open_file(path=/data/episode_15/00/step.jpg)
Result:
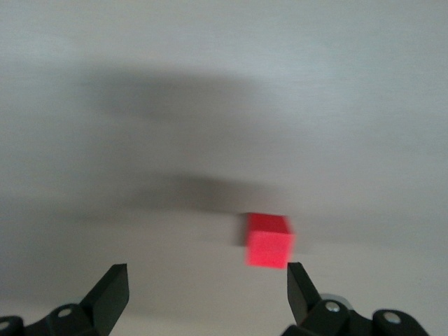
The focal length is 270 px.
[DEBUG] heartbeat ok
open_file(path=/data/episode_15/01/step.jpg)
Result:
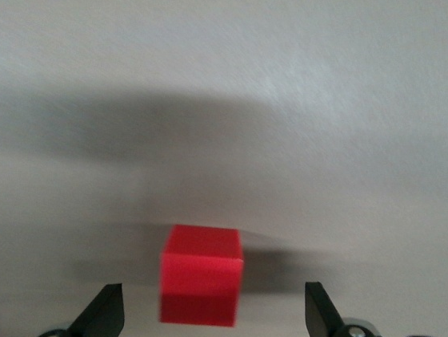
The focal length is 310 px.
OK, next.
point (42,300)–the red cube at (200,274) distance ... 3.9 inches.
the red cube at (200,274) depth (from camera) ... 5.0 inches.
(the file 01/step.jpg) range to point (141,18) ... 5.4 inches.
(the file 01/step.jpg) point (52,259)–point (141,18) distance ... 4.9 inches.
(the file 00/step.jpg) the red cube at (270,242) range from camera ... 8.9 inches.
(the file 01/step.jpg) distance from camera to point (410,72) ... 5.6 inches.
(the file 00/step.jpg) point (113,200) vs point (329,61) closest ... Point (329,61).
